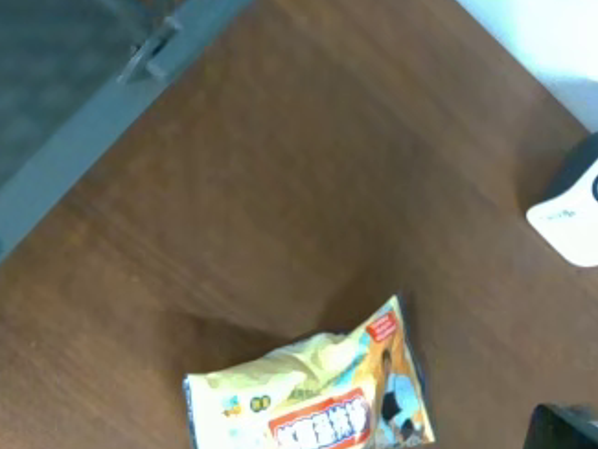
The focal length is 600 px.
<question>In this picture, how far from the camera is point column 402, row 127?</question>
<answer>58.7 cm</answer>
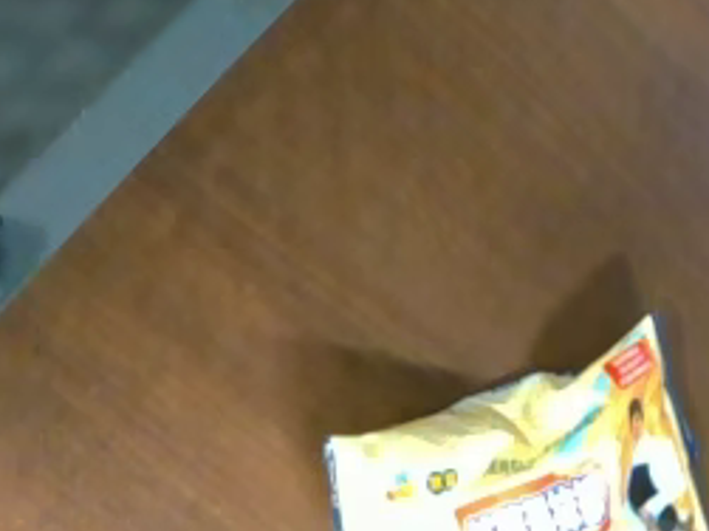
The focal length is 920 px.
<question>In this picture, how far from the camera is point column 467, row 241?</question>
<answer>51.4 cm</answer>
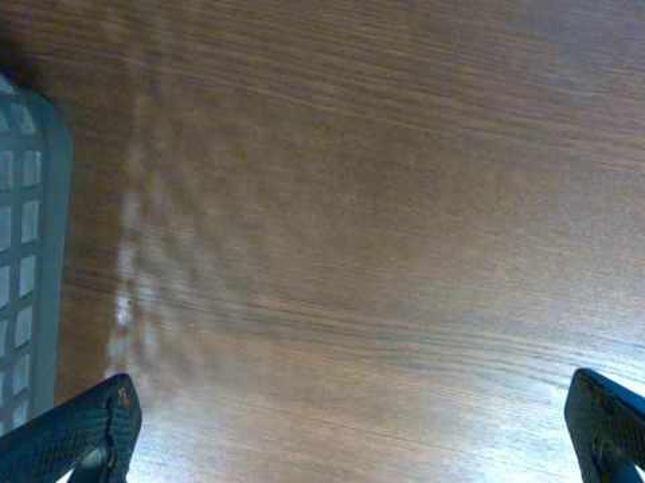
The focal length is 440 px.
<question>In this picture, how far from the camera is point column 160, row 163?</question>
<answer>32.3 cm</answer>
